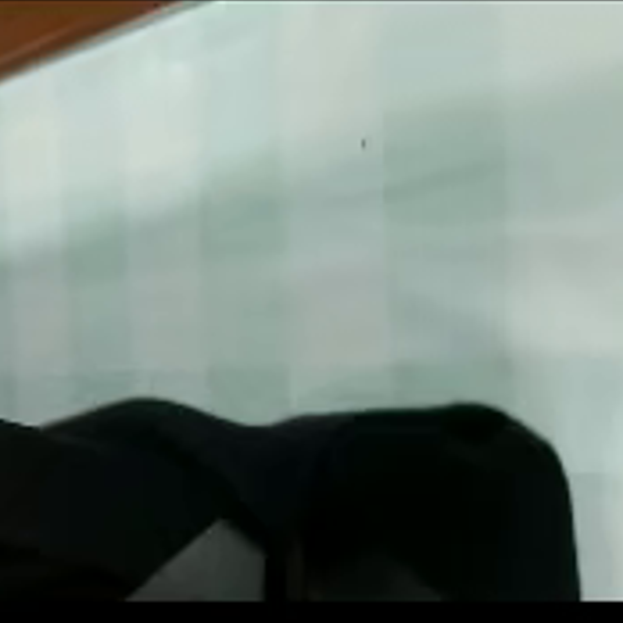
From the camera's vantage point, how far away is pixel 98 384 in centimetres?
34.5

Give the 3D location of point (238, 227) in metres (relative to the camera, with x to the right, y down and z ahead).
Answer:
(-0.027, -0.031, 0.302)

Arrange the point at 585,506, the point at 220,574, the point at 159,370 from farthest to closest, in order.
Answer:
1. the point at 159,370
2. the point at 585,506
3. the point at 220,574

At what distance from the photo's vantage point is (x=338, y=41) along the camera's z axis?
0.914 ft

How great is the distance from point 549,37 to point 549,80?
1.2 cm

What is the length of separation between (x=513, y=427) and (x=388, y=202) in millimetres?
81

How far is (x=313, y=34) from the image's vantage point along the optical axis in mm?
284

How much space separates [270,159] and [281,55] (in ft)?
0.12

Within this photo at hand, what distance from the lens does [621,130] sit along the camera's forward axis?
8.91 inches

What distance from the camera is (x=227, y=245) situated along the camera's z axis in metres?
0.30

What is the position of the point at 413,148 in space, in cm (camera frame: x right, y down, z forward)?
(3.2, -5.1, 26.1)

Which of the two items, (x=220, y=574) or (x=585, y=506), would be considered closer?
(x=220, y=574)

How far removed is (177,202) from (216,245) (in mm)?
27

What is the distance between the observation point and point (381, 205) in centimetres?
26.8

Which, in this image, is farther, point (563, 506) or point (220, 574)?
point (563, 506)

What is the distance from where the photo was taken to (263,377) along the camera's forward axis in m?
0.30

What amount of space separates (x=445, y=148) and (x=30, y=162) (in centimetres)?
20.5

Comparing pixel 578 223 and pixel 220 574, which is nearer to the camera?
pixel 220 574

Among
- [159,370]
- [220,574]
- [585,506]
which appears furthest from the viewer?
[159,370]

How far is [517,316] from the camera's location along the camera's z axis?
24.2 centimetres

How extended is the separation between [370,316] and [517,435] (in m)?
0.06

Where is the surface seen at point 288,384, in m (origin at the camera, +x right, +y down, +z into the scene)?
(-0.008, 0.026, 0.289)

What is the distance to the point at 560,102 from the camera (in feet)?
0.77
